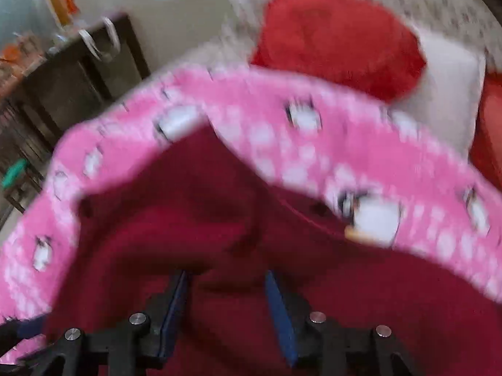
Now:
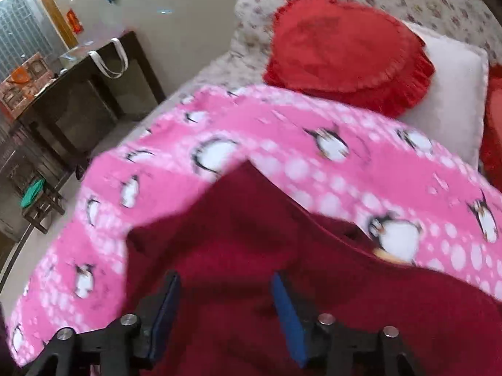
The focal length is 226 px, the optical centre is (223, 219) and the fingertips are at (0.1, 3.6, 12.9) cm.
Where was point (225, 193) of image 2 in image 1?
[180, 158]
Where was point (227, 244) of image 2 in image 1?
[179, 212]
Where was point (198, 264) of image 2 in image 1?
[146, 231]
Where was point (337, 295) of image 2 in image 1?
[300, 275]
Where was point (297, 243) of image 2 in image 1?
[257, 215]
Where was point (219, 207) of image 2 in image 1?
[172, 173]
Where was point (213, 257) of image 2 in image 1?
[163, 225]
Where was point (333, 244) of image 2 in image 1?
[299, 221]
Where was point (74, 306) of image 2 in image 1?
[31, 279]
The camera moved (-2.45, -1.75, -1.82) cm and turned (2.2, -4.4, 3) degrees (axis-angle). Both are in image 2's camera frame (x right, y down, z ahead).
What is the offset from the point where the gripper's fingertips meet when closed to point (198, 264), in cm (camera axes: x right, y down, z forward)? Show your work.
In image 1: (146, 231)
Lens distortion: too large to triangulate
Depth ≈ 16.0 cm
Right of the camera = (x - centre x) · depth / focal length = (198 - 223) · 16.0 / 226 = -1.8 cm
Down from the camera = (y - centre y) · depth / focal length = (264 - 219) · 16.0 / 226 = 3.2 cm
Offset = (right, down, depth) - fingertips = (-1.8, 3.2, 16.0) - (0.1, 3.6, 12.9) = (-1.9, -0.4, 3.1) cm
If I closed now, would that point be between the fingertips? no
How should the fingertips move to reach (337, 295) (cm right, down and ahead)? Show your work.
In image 1: (300, 275)
Lens distortion: too large to triangulate
Depth ≈ 12.7 cm
Right of the camera ≈ 7.4 cm
Down from the camera ≈ 4.9 cm
Offset = (right, down, depth) - fingertips = (7.4, 4.9, 12.7) - (0.1, 3.6, 12.9) = (7.3, 1.3, -0.2) cm
If I closed now, would that point be between the fingertips? no
